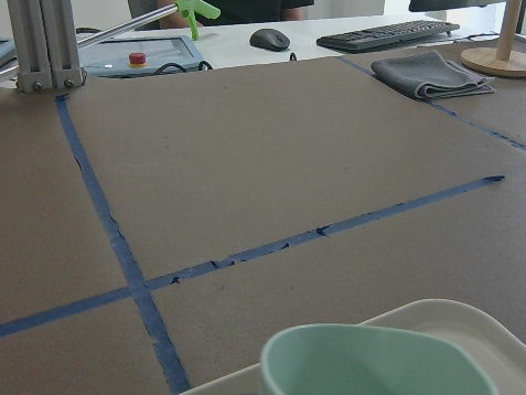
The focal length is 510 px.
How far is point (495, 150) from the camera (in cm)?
52.7
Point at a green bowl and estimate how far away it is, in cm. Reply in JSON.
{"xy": [313, 364], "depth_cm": 18.1}
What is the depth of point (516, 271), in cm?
34.6
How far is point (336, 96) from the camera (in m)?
0.645
